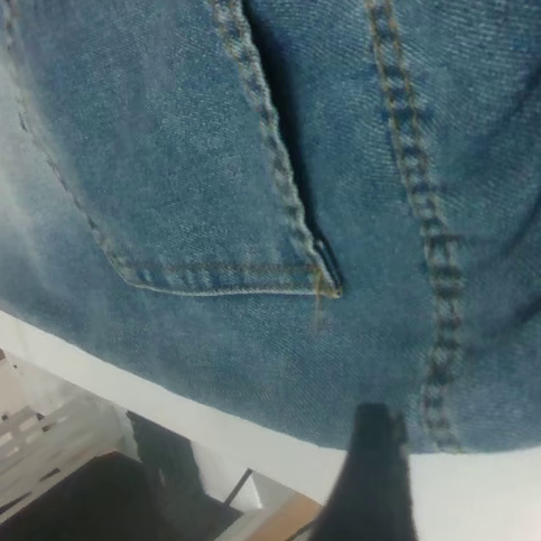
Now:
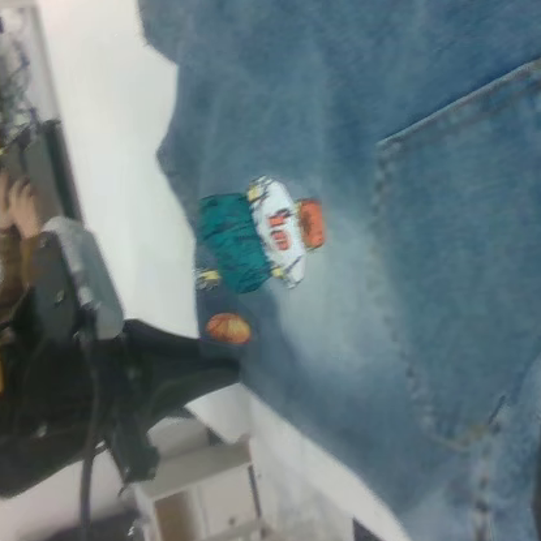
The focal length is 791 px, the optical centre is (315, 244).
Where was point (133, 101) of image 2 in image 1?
out of view
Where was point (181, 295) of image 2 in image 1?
out of view
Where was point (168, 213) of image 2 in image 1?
out of view
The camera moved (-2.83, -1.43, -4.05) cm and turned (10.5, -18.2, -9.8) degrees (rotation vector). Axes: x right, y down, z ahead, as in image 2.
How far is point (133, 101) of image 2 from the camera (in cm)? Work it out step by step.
Same point in image 1: out of view, so can't triangulate
Depth ~ 62.8 cm
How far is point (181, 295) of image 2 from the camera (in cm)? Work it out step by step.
Same point in image 1: out of view, so can't triangulate
Depth ~ 63.6 cm
